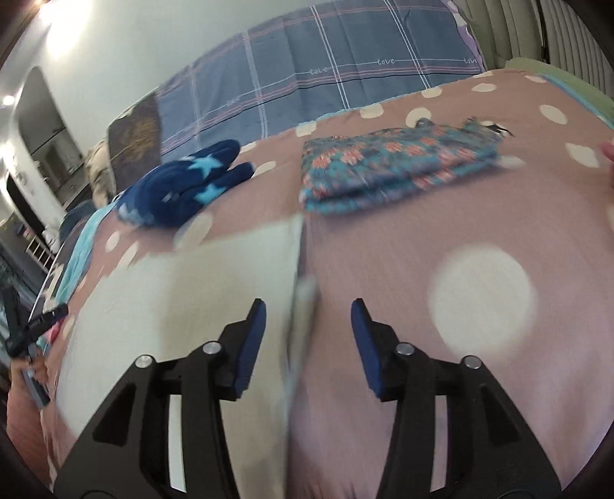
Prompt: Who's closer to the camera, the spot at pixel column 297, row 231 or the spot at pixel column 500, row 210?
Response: The spot at pixel column 500, row 210

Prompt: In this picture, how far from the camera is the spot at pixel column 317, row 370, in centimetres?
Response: 13.3 cm

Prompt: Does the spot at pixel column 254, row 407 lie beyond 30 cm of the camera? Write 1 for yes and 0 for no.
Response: 0

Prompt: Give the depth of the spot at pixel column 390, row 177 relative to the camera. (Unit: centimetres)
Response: 19.0 cm

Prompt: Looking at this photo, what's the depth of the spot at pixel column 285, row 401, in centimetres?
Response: 12.4 cm

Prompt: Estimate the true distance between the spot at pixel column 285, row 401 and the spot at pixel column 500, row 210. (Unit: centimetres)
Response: 21.0 cm

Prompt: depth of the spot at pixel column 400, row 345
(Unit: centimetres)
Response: 7.7 cm

